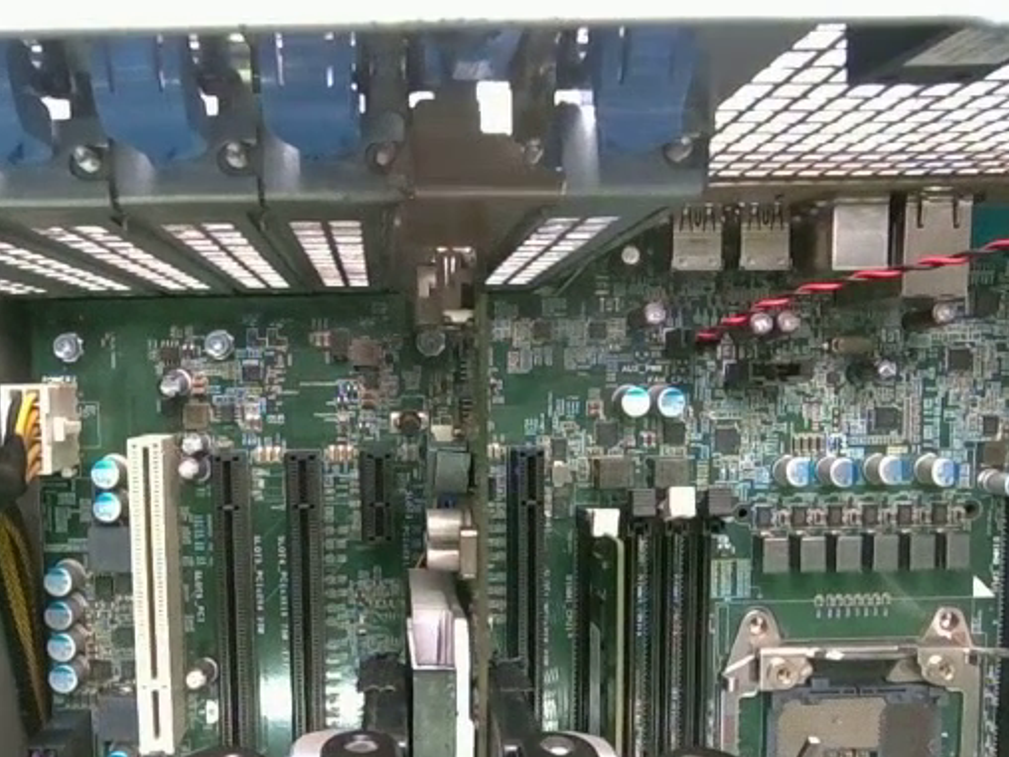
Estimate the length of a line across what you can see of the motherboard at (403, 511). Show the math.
Actual size ≈ 27.4 cm
Endpoints: (45, 484), (1005, 558)
Size in pixels = √((1005 - 45)² + (558 - 484)²) = 963 px
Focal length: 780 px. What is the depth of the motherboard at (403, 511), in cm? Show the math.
Depth = focal length × actual size / size in pixels = 780 × 27.4 / 963 = 22.2 cm
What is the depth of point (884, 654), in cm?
21.5
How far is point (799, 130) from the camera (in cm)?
14.2
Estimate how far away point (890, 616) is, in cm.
22.2
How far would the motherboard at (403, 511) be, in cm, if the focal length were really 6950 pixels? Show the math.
Depth = focal length × actual size / size in pixels = 6950 × 27.4 / 963 = 197.7 cm
